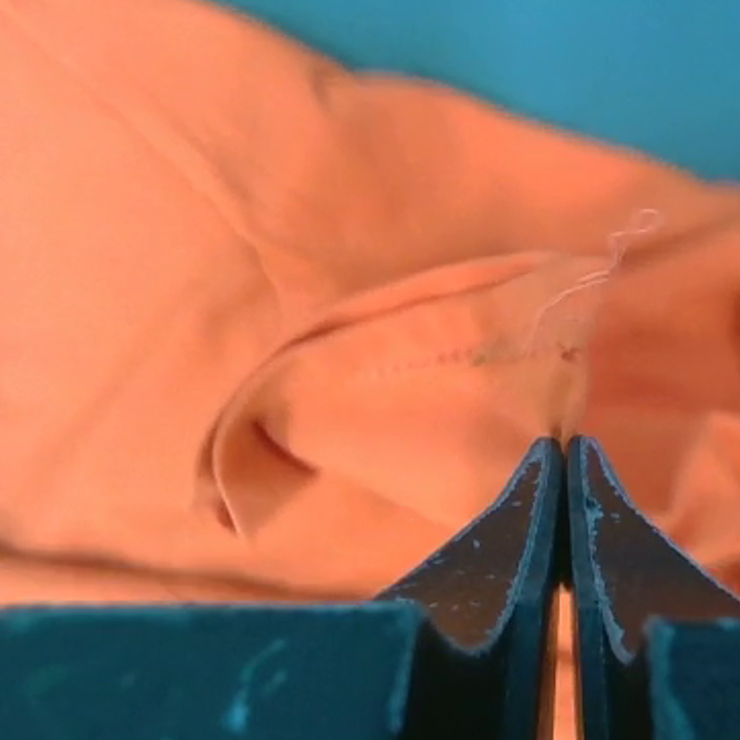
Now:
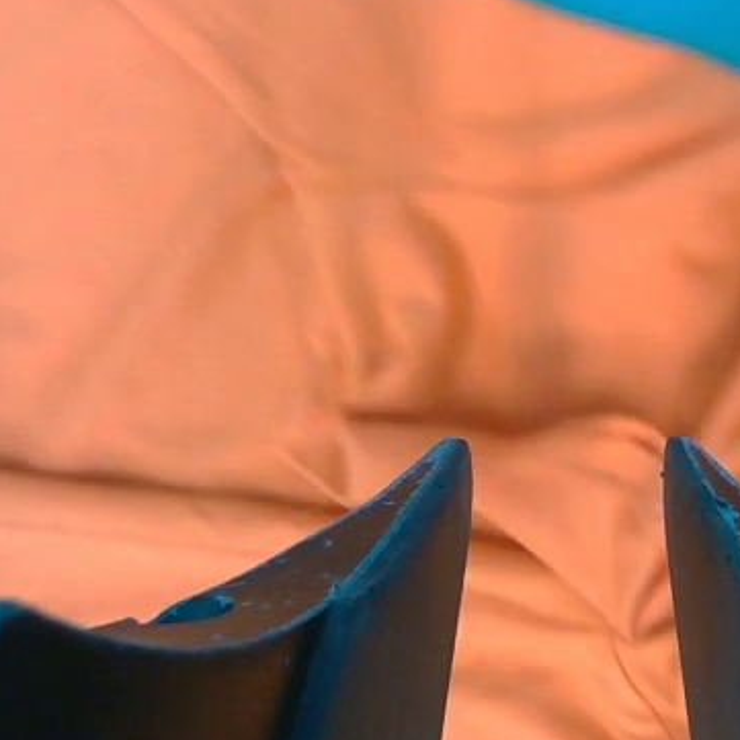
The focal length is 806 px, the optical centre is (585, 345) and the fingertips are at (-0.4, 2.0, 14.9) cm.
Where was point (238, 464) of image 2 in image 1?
[214, 546]
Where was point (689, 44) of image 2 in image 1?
[662, 155]
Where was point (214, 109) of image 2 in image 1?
[200, 210]
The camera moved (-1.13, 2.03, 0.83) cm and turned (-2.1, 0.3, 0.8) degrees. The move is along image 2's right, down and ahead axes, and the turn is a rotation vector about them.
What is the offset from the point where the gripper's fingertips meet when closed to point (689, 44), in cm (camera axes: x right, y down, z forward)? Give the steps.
In image 1: (662, 155)
Lens distortion: small
Without the rotation = (662, 155) rotated by (2.1, -0.3, -0.8) degrees = (656, 123)
Parallax in y = 123 - 44 = 79 px
Pixels from centre = 123 - 345 = -222 px
Depth = (focal length · move down - pixels from centre · move ahead) / parallax = (806 · 2.03 - (-222) · 0.83) / 79 = (1636.18 - (-184.26)) / 79 = 1820.44 / 79 = 23.0 cm
Right of the camera = (x - centre x) · depth / focal length = (689 - 585) · 23.0 / 806 = 3.0 cm
Down from the camera = (y - centre y) · depth / focal length = (44 - 345) · 23.0 / 806 = -8.6 cm
Offset = (right, down, depth) - fingertips = (3.0, -8.6, 23.0) - (-0.4, 2.0, 14.9) = (3.4, -10.6, 8.1) cm
Would the fingertips close on that exact spot? no
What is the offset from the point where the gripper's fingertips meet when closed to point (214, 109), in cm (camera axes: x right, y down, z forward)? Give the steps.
In image 1: (200, 210)
Lens distortion: small
Without the rotation = (200, 210) rotated by (2.1, -0.3, -0.8) degrees = (190, 185)
Parallax in y = 185 - 109 = 76 px
Pixels from centre = 185 - 345 = -160 px
Depth = (focal length · move down - pixels from centre · move ahead) / parallax = (806 · 2.03 - (-160) · 0.83) / 76 = (1636.18 - (-132.8)) / 76 = 1768.98 / 76 = 23.3 cm
Right of the camera ≈ -10.9 cm
Down from the camera ≈ -6.9 cm
Offset = (right, down, depth) - fingertips = (-10.9, -6.9, 23.3) - (-0.4, 2.0, 14.9) = (-10.5, -8.9, 8.4) cm
Would the fingertips close on that exact spot? no
